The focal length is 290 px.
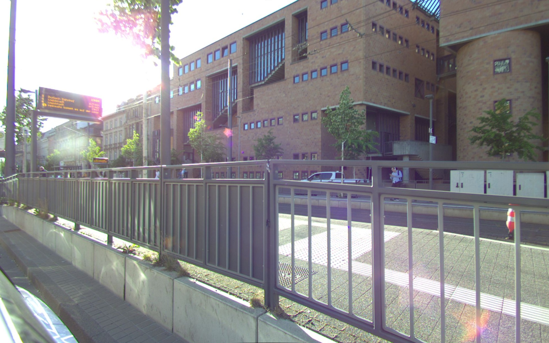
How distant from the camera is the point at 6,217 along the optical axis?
883 cm

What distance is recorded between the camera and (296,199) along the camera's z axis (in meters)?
13.8

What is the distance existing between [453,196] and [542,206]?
107 inches

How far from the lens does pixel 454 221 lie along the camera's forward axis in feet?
29.6

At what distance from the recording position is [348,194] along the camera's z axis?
1519cm

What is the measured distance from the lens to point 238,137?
39.2m

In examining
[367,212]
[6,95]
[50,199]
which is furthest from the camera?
[6,95]

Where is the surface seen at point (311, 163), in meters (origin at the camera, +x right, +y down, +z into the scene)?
(4.53, -0.70, 31.16)

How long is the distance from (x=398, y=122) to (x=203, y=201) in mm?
26441

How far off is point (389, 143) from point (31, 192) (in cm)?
3202

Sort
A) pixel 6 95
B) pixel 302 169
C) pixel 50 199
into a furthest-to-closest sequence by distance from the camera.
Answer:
1. pixel 302 169
2. pixel 6 95
3. pixel 50 199

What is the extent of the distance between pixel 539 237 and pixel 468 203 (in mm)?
5736

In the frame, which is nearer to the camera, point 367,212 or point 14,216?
point 14,216

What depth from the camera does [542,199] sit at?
1020 centimetres

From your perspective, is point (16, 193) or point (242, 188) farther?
point (242, 188)

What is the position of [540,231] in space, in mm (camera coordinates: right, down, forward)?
(6610, 1455, 6977)

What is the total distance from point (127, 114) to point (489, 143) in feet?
214

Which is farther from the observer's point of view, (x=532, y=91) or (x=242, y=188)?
(x=532, y=91)

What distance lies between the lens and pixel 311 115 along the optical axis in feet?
103

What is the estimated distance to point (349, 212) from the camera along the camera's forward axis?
37.0 feet

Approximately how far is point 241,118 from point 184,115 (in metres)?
16.7

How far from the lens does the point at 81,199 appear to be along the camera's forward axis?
15.0 feet

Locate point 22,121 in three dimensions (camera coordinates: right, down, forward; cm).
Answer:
(-1300, -249, 1499)
